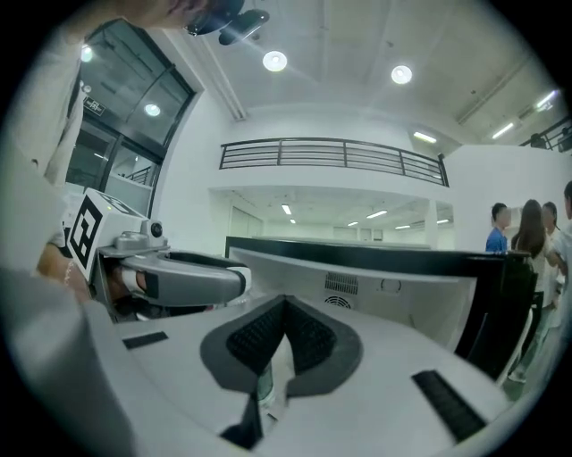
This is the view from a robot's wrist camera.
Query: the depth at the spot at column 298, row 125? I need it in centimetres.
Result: 306.6 cm
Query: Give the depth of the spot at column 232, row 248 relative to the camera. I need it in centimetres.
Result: 27.8 cm
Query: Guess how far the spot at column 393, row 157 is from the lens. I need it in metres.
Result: 2.685 m
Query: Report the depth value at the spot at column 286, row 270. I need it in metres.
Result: 0.431 m
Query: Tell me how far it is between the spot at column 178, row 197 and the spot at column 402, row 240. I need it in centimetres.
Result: 956.6 cm
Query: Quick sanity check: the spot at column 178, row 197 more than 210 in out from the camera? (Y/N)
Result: N
